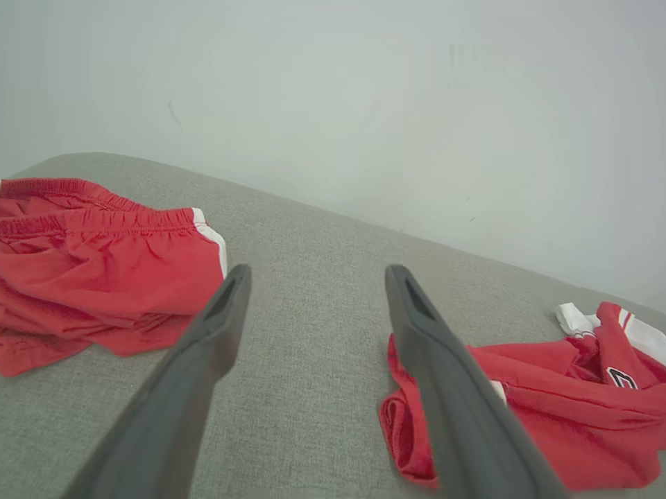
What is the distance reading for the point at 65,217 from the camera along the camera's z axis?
0.22 metres

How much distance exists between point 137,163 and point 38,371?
308mm

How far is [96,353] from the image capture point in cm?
19.8

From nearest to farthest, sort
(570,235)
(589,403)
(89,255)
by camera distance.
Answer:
(89,255), (589,403), (570,235)

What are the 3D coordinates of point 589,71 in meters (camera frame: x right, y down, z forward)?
(0.391, -0.272, 0.513)

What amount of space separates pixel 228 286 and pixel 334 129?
51.3cm

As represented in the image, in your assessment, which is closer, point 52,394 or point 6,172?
point 52,394

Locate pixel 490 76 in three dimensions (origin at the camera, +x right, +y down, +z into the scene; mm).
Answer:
(240, -265, 516)

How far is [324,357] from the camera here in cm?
24.7

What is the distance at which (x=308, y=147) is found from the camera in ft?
1.88

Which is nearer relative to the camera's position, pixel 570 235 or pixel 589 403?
pixel 589 403

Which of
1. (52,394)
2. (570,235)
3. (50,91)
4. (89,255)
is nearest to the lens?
(52,394)

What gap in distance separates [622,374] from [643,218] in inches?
20.72

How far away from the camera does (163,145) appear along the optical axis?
56.9cm

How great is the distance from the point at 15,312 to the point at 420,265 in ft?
1.18

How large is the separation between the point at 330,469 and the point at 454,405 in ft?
0.53

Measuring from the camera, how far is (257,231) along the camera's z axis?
35.0 cm

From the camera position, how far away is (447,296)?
0.36 metres

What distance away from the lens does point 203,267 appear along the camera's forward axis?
0.22 m

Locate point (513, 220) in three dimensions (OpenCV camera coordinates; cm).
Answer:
(34.2, -5.5, 65.8)

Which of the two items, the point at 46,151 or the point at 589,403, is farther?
the point at 46,151

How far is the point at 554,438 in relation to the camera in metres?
0.23

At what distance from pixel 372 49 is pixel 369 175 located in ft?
0.65
